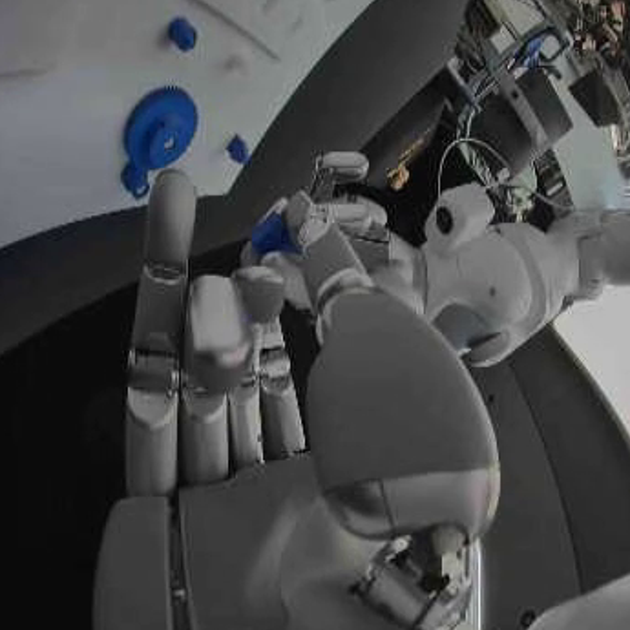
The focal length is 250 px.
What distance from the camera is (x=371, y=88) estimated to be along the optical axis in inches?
13.89

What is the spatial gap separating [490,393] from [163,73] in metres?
2.705

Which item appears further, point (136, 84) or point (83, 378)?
point (83, 378)

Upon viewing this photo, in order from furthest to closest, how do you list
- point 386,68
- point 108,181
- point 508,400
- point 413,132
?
point 508,400 → point 413,132 → point 386,68 → point 108,181

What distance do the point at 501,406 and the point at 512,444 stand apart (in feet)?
1.104

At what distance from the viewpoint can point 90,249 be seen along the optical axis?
18.2 cm

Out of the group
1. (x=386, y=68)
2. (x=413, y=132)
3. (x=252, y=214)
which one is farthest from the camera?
(x=413, y=132)

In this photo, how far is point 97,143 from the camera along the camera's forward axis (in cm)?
11.3

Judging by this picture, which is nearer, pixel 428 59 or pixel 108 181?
pixel 108 181

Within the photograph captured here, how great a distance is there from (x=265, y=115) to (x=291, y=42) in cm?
8.1

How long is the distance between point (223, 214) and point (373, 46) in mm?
304

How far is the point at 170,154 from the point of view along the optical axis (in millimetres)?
157

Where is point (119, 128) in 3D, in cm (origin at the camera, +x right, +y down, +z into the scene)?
(-13.5, -10.5, 12.0)

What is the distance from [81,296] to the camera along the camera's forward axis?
21.7cm

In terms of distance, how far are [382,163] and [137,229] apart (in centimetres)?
140.4

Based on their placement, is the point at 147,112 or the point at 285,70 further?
the point at 285,70

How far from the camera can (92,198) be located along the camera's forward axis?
0.462 feet

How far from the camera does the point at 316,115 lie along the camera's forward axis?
327 mm

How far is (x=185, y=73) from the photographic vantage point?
0.420 ft

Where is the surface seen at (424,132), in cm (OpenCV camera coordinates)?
(69.2, -90.9, 130.2)

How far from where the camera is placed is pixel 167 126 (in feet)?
0.444

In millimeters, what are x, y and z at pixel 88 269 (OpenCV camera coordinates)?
(-248, -41, 199)

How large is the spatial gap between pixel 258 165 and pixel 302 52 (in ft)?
0.546
